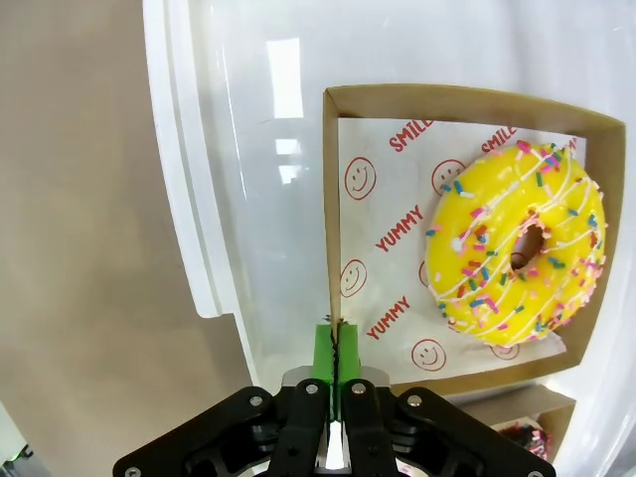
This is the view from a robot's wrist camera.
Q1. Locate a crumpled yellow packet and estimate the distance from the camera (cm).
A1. I don't see the crumpled yellow packet anywhere in the frame.

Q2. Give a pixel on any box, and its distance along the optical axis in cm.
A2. (457, 103), 13 cm

